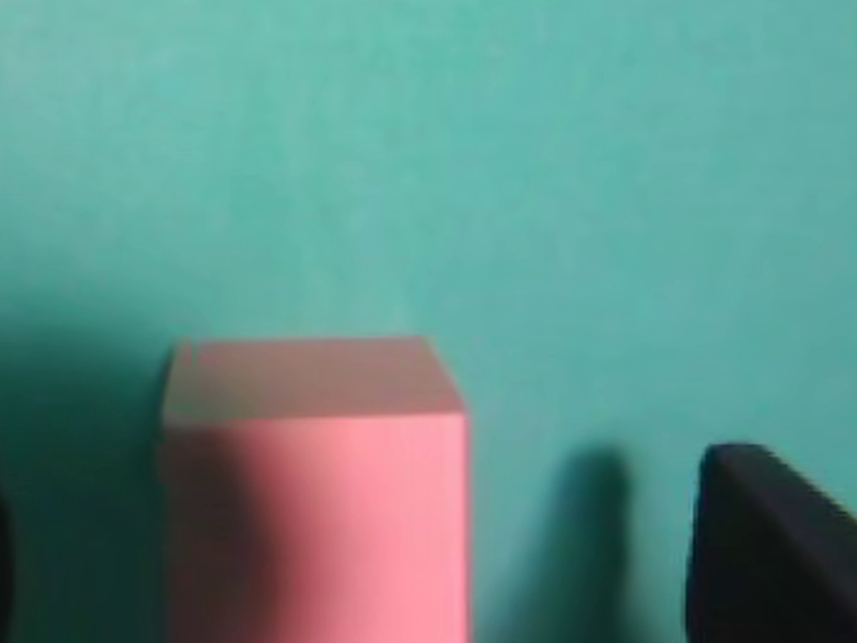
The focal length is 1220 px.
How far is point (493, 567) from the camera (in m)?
0.153
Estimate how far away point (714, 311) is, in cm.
15.3
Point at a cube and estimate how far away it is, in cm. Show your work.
Pixel: (314, 525)
Edges: (166, 534), (467, 527)
Span in the image = √((467 − 166)² + (534 − 527)²) = 301 px
True span ≈ 2.9 cm
Depth = focal length × true span ÷ span in the image = 1220 × 2.9 ÷ 301 = 11.8 cm
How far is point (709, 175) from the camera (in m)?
0.151
